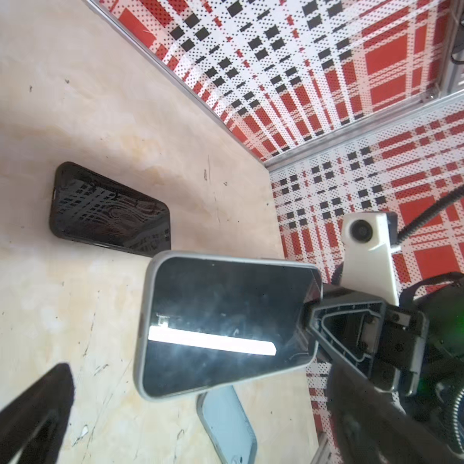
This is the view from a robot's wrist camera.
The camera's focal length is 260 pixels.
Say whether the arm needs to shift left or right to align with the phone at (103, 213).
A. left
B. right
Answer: A
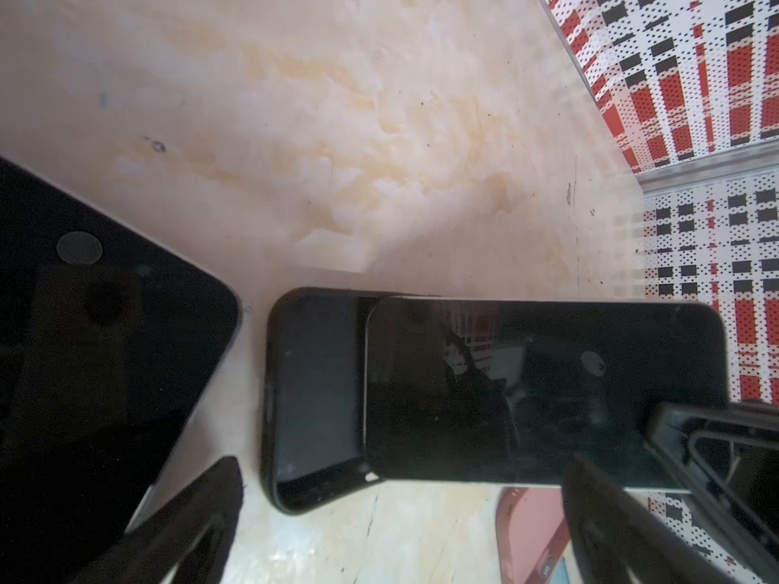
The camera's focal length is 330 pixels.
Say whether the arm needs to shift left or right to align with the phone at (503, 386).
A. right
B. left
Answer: A
